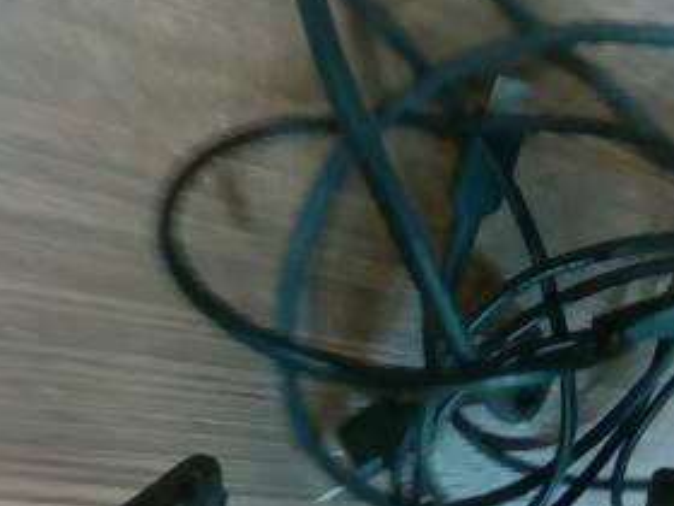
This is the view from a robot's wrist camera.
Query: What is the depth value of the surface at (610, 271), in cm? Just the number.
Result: 19.4
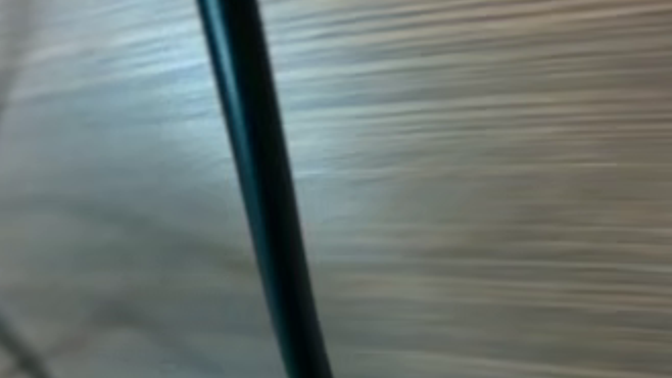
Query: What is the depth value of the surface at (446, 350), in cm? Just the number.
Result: 16.9
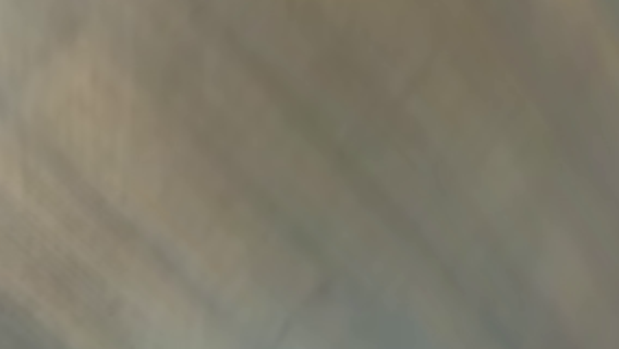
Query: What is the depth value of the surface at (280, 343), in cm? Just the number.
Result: 33.0
